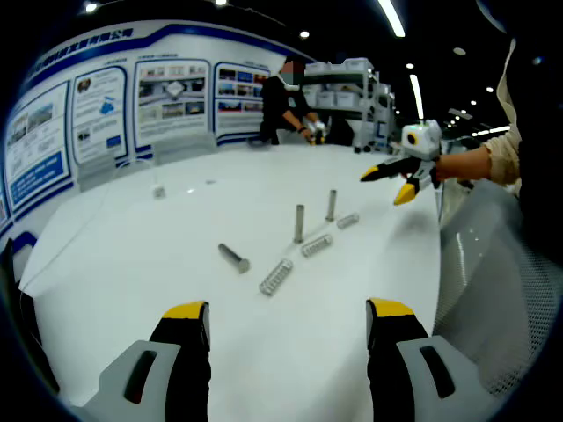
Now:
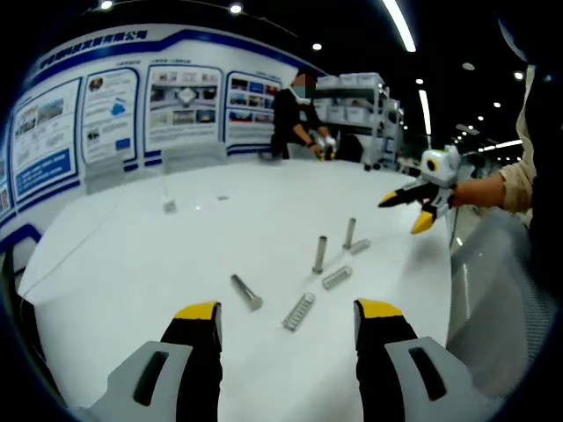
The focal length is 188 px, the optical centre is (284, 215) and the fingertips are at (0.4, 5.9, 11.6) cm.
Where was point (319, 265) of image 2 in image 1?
[300, 236]
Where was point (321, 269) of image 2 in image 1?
[301, 239]
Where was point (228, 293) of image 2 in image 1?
[217, 262]
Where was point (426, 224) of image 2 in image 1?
[408, 195]
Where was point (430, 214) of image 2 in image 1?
[412, 186]
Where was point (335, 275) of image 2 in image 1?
[314, 243]
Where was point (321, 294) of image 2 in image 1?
[300, 262]
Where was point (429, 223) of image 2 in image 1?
[412, 194]
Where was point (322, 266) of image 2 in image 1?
[302, 236]
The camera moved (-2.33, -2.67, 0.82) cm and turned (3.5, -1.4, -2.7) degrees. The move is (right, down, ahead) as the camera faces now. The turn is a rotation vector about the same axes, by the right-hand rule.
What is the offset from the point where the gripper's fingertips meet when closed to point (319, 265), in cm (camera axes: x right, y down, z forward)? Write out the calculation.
In image 1: (300, 236)
Lens distortion: too large to triangulate
Depth ≈ 25.9 cm
Right of the camera ≈ 5.0 cm
Down from the camera ≈ 7.2 cm
From the fingertips = (right, down, depth) − fingertips = (5.0, 7.2, 25.9) − (0.4, 5.9, 11.6) = (4.6, 1.3, 14.3) cm
Would the fingertips close on that exact spot? no
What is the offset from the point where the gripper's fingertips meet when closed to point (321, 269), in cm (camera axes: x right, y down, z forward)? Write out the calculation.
In image 1: (301, 239)
Lens distortion: too large to triangulate
Depth ≈ 26.3 cm
Right of the camera ≈ 5.4 cm
Down from the camera ≈ 7.9 cm
From the fingertips = (right, down, depth) − fingertips = (5.4, 7.9, 26.3) − (0.4, 5.9, 11.6) = (5.0, 2.0, 14.7) cm
Would the fingertips close on that exact spot? no
